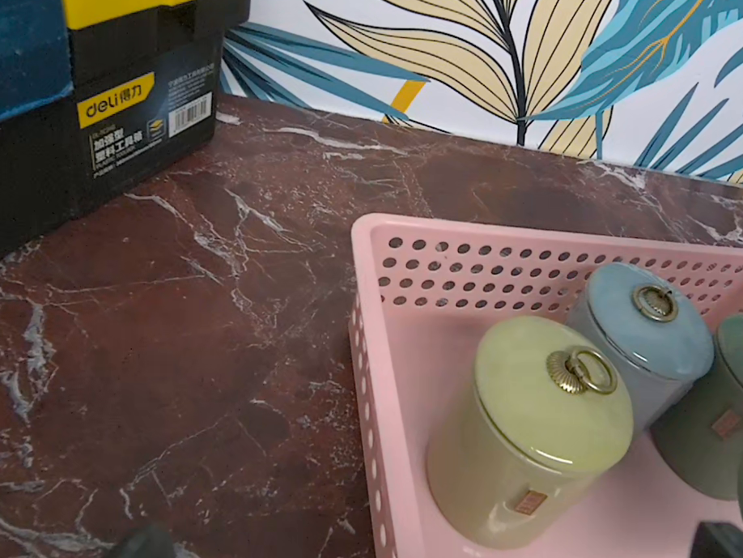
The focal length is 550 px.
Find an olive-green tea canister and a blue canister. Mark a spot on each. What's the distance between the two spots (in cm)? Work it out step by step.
Olive-green tea canister: pixel (537, 431), depth ~ 23.5 cm
Blue canister: pixel (634, 316), depth ~ 30.3 cm
Offset in the image plane ~ 7.7 cm
Depth offset = 30.3 - 23.5 = 6.8 cm
Distance = sqrt(offset in the image plane**2 + depth offset**2) = sqrt(7.7**2 + 6.8**2) = 10.3 cm
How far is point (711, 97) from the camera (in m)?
0.656
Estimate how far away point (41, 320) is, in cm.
29.6
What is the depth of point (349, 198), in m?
0.446
